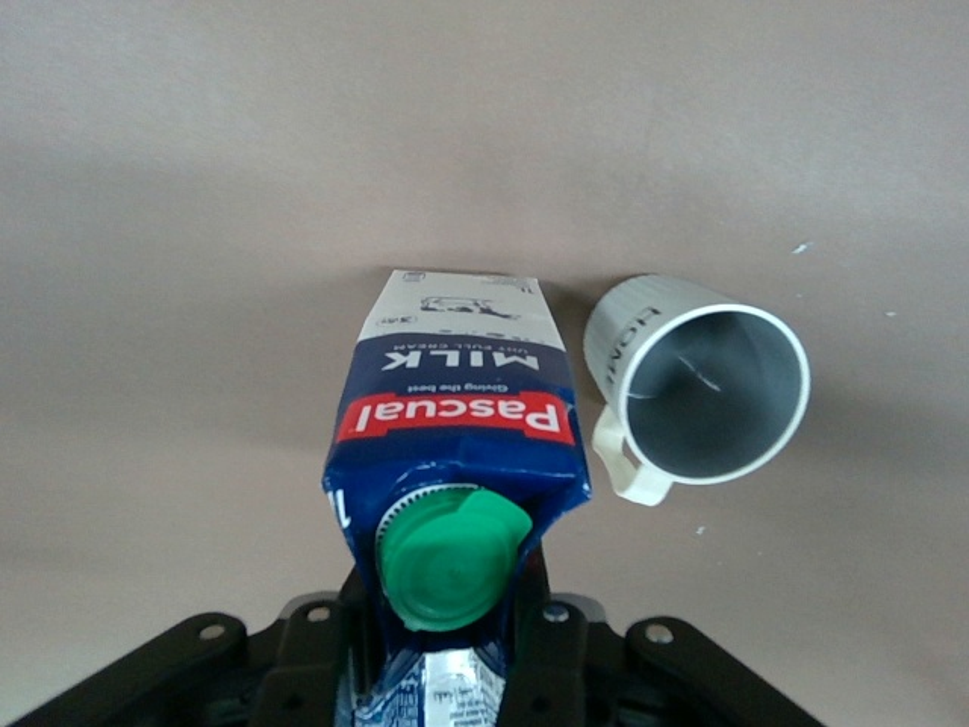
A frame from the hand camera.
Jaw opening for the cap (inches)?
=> ~1.1in.
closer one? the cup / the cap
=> The cap.
